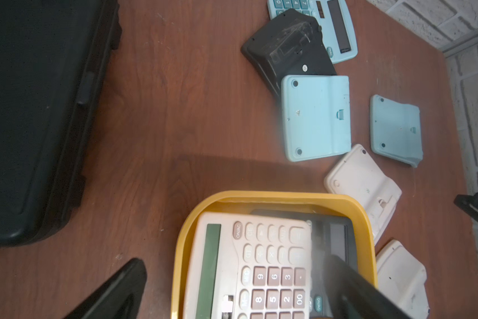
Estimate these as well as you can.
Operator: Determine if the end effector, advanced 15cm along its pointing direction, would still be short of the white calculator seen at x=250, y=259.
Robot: no
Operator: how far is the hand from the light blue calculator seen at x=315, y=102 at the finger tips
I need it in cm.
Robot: 25.9
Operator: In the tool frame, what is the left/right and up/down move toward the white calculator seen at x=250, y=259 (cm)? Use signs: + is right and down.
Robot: 1.5, 9.3
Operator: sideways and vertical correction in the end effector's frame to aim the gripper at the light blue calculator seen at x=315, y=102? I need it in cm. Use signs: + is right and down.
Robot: 12.2, -2.5
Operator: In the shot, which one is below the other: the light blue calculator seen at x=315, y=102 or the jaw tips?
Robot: the jaw tips
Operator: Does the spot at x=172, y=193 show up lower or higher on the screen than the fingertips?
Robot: higher
